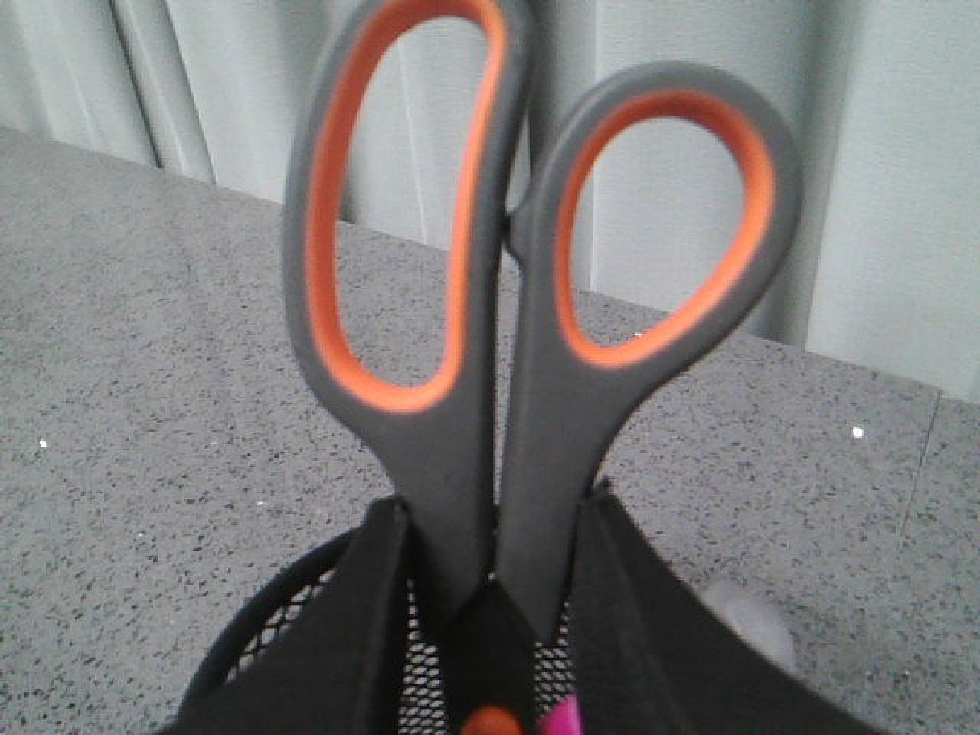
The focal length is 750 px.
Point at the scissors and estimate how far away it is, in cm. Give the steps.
Pixel: (431, 429)
Edges: (290, 177), (647, 394)
Apparent size = √((647 − 290)² + (394 − 177)²) = 418 px
True size ≈ 6.6 cm
Depth = focal length × true size ÷ apparent size = 750 × 6.6 ÷ 418 = 11.8 cm
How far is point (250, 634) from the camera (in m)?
0.131
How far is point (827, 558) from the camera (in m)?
0.263
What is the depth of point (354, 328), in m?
0.393
